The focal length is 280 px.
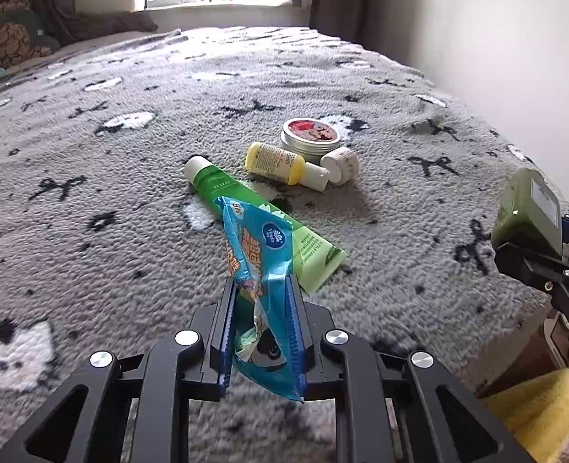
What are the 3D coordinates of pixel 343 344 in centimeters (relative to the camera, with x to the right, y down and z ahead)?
(1.7, 3.2, 7.5)

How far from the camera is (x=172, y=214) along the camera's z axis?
23.4 centimetres

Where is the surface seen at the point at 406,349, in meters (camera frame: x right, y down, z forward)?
(0.085, 0.081, 0.170)

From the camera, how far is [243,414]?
136 millimetres

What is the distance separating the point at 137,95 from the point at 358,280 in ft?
1.543

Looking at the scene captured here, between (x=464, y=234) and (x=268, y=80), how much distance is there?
0.436 meters

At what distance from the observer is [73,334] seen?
145 millimetres

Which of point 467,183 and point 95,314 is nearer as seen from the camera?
point 95,314

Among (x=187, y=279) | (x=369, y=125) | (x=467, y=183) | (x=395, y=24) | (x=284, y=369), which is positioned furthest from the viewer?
(x=395, y=24)

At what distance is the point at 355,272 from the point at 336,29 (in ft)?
5.745

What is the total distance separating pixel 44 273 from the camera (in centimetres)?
17.0

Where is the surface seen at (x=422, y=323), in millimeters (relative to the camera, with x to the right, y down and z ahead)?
(102, 69, 183)

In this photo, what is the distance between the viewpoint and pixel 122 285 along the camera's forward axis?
17.9cm

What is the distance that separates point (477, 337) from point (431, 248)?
93 mm

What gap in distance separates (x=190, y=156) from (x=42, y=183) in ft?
0.656

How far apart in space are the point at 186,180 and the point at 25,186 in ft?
0.749

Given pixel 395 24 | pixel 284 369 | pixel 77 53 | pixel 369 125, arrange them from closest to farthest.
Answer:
pixel 284 369
pixel 369 125
pixel 77 53
pixel 395 24

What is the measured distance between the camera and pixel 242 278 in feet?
0.370

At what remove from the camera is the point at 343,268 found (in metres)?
0.214

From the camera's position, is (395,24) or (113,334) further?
(395,24)

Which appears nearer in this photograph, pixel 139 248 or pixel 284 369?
pixel 284 369

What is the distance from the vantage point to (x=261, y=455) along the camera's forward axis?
12.3 centimetres

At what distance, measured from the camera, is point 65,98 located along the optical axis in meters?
0.414
